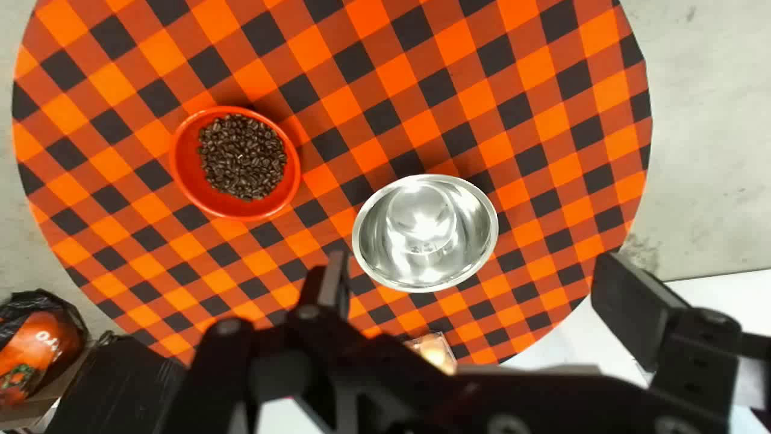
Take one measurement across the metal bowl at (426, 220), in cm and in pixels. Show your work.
Physical span ≈ 19.8 cm
Opposite edges: (353, 233), (497, 233)
Apparent span = 497 − 353 = 144 px
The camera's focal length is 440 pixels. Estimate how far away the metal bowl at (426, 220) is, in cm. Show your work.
Depth = focal length × physical span / apparent span = 440 × 19.8 / 144 = 60.5 cm
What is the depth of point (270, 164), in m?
0.613
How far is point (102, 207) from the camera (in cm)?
64.5
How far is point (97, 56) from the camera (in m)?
0.529
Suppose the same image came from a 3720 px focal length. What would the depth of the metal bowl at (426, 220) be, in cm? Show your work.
Depth = focal length × physical span / apparent span = 3720 × 19.8 / 144 = 511.5 cm
